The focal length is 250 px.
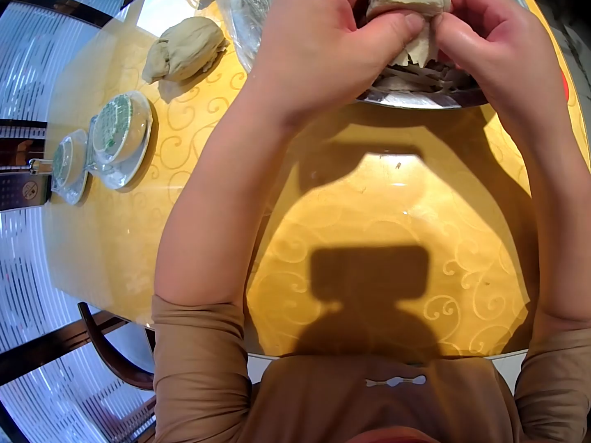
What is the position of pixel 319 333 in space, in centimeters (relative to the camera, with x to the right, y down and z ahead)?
(2.6, 12.1, 25.3)

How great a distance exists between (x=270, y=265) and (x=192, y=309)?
0.10 metres

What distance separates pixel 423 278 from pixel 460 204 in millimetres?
81

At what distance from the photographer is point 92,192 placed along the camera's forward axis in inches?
13.89

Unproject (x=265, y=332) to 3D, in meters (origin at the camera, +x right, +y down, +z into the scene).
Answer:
(-0.036, 0.129, 0.273)

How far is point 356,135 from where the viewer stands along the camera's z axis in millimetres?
226

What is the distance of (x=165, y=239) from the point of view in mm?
185

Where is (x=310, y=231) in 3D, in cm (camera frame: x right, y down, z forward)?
(1.5, 1.0, 24.8)

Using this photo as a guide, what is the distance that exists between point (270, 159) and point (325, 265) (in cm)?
13.9

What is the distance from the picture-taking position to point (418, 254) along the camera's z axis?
219mm

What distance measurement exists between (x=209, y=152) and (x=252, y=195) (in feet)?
0.13

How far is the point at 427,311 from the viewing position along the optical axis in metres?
0.22

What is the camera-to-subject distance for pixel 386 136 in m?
0.22

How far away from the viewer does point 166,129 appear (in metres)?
0.29

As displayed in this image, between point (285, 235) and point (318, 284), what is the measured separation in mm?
61

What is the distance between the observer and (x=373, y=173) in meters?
0.23

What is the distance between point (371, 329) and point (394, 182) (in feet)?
0.49

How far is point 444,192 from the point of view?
20.7 cm
